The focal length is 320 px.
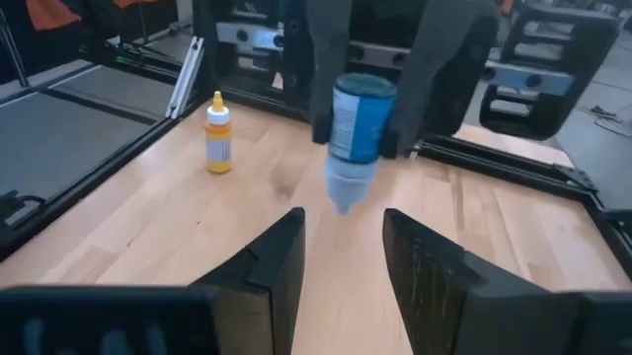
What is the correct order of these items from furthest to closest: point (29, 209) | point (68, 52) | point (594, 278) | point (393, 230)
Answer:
point (68, 52)
point (594, 278)
point (29, 209)
point (393, 230)

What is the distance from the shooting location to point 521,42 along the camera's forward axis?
14.9 centimetres

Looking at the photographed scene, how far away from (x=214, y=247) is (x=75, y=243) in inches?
5.69

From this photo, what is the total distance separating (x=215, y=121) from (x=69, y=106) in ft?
7.773

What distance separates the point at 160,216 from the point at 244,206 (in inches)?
3.99

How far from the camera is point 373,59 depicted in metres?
0.165

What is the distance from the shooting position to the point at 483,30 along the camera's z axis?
139mm

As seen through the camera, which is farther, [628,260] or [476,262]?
[628,260]

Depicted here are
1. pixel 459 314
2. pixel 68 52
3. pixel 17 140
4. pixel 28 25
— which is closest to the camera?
pixel 459 314

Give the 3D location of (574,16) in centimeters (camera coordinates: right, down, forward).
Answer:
(11.0, -6.8, 13.5)

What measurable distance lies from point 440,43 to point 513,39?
0.143ft

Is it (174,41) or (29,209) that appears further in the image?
(174,41)

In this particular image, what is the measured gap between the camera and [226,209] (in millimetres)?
413

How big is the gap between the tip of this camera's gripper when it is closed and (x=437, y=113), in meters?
0.088

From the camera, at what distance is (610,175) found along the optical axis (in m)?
2.393

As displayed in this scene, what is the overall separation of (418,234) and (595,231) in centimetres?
59.2

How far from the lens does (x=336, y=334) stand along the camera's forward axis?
31.2 centimetres

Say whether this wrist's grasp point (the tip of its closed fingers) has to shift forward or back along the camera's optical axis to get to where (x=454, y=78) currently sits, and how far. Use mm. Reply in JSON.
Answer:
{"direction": "forward", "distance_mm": 42}

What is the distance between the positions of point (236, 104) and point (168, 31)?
3.421 metres

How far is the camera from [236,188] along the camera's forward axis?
17.56 inches

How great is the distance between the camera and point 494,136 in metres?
0.672

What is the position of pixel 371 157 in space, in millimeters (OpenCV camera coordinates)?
(20, -7, 112)

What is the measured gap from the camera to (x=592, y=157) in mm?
2571

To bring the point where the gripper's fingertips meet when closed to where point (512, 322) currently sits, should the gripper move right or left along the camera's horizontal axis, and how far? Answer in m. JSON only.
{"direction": "right", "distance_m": 0.020}

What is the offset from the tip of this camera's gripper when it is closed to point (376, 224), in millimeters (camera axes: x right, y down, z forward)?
(74, 46, 328)

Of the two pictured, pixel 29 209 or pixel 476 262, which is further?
pixel 29 209

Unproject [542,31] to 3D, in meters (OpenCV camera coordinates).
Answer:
(0.103, -0.066, 0.143)
